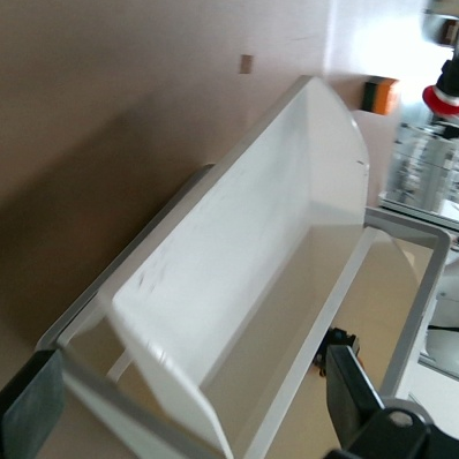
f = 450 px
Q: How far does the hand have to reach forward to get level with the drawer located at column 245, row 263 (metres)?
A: approx. 0.219 metres
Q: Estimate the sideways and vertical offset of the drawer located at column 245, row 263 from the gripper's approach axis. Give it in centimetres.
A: right 2.7 centimetres; down 2.2 centimetres
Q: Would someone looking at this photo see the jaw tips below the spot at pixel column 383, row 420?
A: no
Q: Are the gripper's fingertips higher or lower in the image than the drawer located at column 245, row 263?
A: lower
